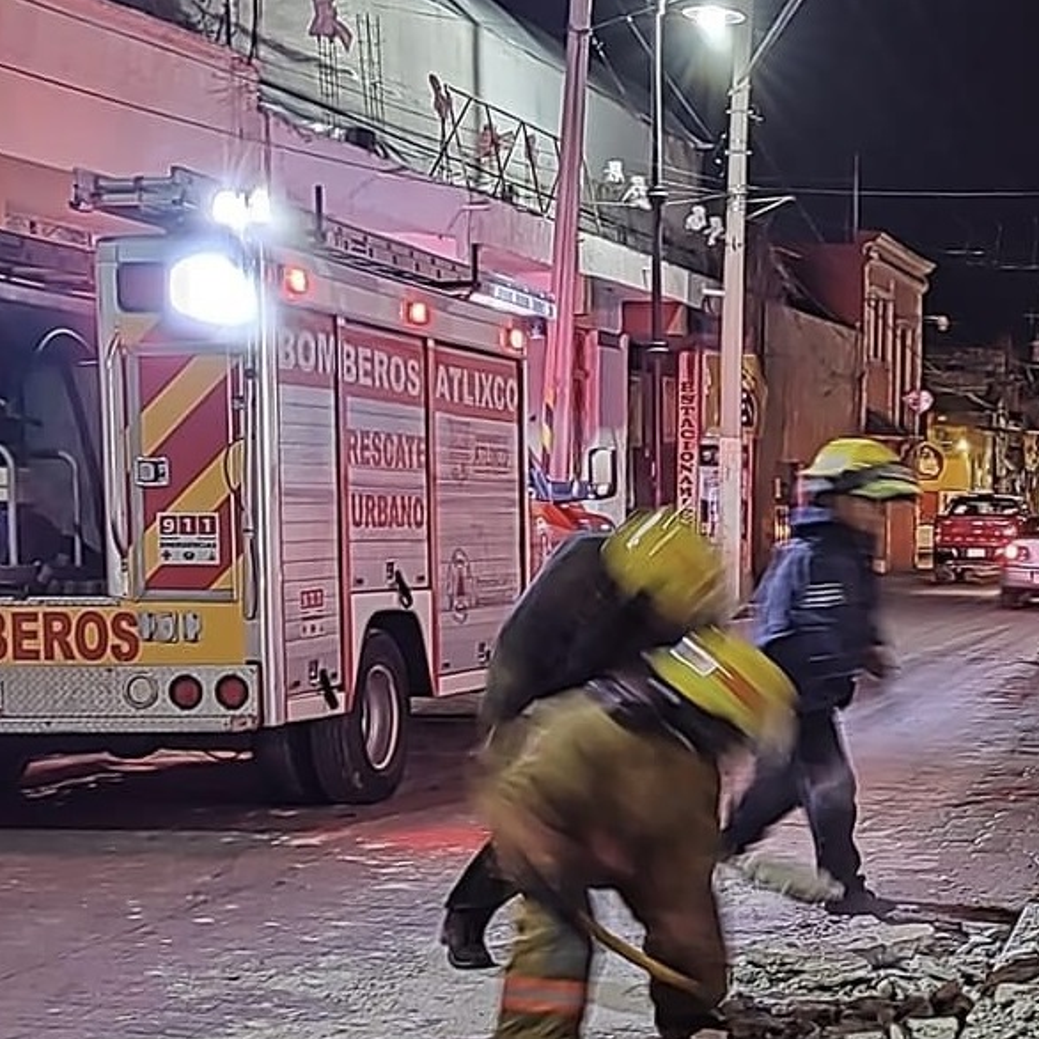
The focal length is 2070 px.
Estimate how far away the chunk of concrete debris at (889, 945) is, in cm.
789.8
